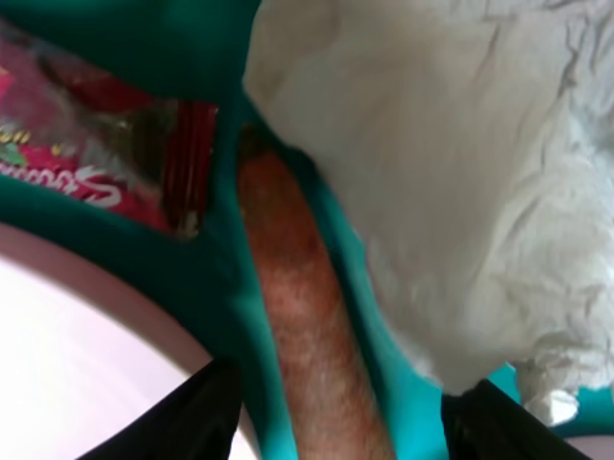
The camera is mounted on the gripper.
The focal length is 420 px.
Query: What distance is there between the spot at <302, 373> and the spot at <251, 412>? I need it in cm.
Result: approximately 4.3 cm
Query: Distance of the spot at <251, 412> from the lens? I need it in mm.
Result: approximately 129 mm
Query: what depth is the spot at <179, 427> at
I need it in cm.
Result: approximately 6.5 cm
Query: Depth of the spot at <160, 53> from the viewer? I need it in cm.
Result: approximately 8.7 cm
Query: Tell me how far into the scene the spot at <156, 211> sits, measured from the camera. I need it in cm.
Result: approximately 9.6 cm
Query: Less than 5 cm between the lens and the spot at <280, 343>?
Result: no
